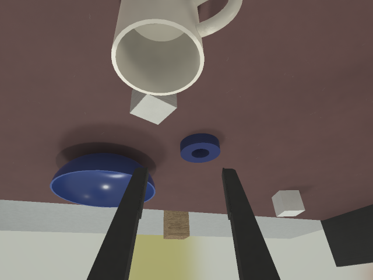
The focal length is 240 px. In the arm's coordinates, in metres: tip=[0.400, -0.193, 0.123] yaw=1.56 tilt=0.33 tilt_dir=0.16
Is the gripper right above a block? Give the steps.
Block: at (152, 106)
Where the gripper would land: (177, 19)
Error right in the picture ≈ -0.033 m
Error up in the picture ≈ -0.085 m
Picture right, in the arm's axes = (cos(yaw), sin(yaw)) = (cos(1.56), sin(1.56)) = (0.011, 1.000)
Picture up, in the arm's axes = (-sin(yaw), cos(yaw)) = (-1.000, 0.011)
Move = error right * picture right + error up * picture up = -0.033 * (0.011, 1.000) + (-0.085) * (-1.000, 0.011) = (0.085, -0.034) m
New position = tip + move = (0.400, -0.193) + (0.085, -0.034) = (0.485, -0.227) m
Length of the move = sqrt(0.085^2 + (-0.034)^2) = 0.092 m
Lined up (within 0.02 m)? 0.092 >= 0.02, so no
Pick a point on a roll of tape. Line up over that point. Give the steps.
Roll of tape: at (197, 143)
Where the gripper would land: (177, 19)
Error right in the picture ≈ 0.029 m
Error up in the picture ≈ -0.204 m
Picture right, in the arm's axes = (cos(yaw), sin(yaw)) = (cos(1.56), sin(1.56)) = (0.011, 1.000)
Picture up, in the arm's axes = (-sin(yaw), cos(yaw)) = (-1.000, 0.011)
Move = error right * picture right + error up * picture up = 0.029 * (0.011, 1.000) + (-0.204) * (-1.000, 0.011) = (0.204, 0.027) m
New position = tip + move = (0.400, -0.193) + (0.204, 0.027) = (0.604, -0.166) m
Length of the move = sqrt(0.204^2 + 0.027^2) = 0.206 m
Lined up already (within 0.02 m)? 0.206 >= 0.02, so no
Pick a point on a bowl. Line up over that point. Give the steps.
Bowl: at (97, 182)
Where the gripper would land: (177, 19)
Error right in the picture ≈ -0.180 m
Error up in the picture ≈ -0.351 m
Picture right, in the arm's axes = (cos(yaw), sin(yaw)) = (cos(1.56), sin(1.56)) = (0.011, 1.000)
Picture up, in the arm's axes = (-sin(yaw), cos(yaw)) = (-1.000, 0.011)
Move = error right * picture right + error up * picture up = -0.180 * (0.011, 1.000) + (-0.351) * (-1.000, 0.011) = (0.349, -0.184) m
New position = tip + move = (0.400, -0.193) + (0.349, -0.184) = (0.749, -0.377) m
Length of the move = sqrt(0.349^2 + (-0.184)^2) = 0.395 m
Lined up already (within 0.02 m)? 0.395 >= 0.02, so no
